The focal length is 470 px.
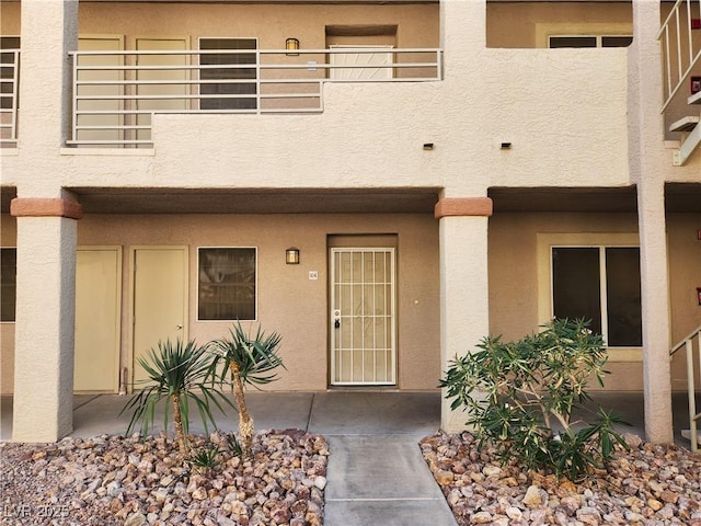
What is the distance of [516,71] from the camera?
5.75m

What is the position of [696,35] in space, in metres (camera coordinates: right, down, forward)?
(5.58, -3.67, 7.56)

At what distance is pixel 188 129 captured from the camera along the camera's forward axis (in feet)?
18.7

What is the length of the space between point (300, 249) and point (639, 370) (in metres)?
5.98

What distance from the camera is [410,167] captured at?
5.71 meters

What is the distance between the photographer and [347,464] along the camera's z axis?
498 cm

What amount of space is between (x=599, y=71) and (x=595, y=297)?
3.75 meters

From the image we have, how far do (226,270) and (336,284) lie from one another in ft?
6.20

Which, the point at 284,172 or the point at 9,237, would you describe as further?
the point at 9,237

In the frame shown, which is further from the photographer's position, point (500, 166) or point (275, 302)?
point (275, 302)

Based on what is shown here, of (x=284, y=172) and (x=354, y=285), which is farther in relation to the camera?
(x=354, y=285)

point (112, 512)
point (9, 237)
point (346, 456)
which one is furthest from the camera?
point (9, 237)

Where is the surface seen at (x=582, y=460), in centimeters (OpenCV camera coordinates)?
(214, 182, 432)

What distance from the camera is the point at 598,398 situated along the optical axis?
7402 millimetres

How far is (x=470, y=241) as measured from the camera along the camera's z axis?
5.72 meters

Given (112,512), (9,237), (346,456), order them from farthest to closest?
(9,237)
(346,456)
(112,512)

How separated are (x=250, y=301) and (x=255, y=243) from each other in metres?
0.98

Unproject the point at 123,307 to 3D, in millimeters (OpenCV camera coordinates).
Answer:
(-3778, 737, 7777)

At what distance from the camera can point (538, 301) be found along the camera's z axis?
7.83m

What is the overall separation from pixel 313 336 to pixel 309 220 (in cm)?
195

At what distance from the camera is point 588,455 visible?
4.48 meters

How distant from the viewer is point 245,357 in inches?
188

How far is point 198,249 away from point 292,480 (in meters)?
4.58
